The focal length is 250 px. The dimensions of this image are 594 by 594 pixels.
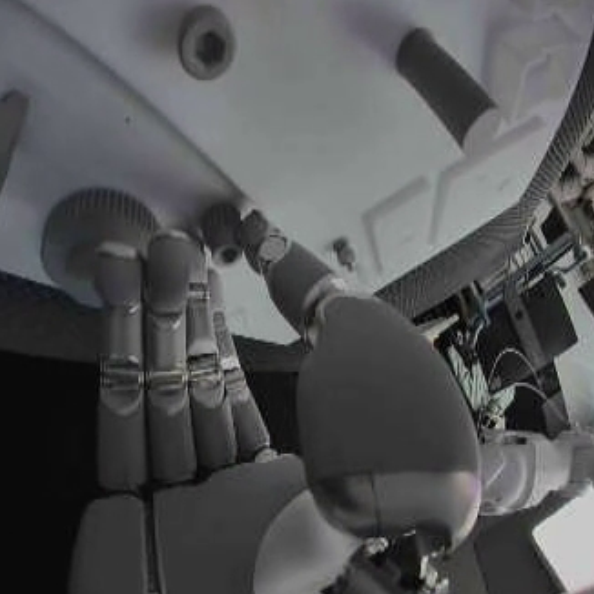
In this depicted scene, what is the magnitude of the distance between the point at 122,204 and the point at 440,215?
239mm

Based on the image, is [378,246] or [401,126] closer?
[401,126]

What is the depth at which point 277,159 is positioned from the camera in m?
0.096

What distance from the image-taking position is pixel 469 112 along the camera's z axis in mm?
54

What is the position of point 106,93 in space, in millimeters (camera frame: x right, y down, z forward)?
(-59, -54, 54)

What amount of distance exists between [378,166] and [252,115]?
0.264 ft

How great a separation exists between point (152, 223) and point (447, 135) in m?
0.163

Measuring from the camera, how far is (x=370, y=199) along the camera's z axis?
15.5 centimetres

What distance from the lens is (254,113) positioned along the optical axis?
7.4 cm

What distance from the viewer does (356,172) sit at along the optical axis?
0.411 ft

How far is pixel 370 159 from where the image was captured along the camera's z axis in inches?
4.70

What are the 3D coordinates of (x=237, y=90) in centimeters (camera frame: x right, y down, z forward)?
(-1.7, -5.2, 6.5)

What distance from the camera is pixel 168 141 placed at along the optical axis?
3.09 inches

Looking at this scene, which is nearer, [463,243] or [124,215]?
[124,215]

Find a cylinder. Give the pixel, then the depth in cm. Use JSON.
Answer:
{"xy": [447, 82], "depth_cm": 5.7}

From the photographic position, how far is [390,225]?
0.179m

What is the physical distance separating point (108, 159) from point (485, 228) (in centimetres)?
41.2

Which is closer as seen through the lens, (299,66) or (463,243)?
(299,66)
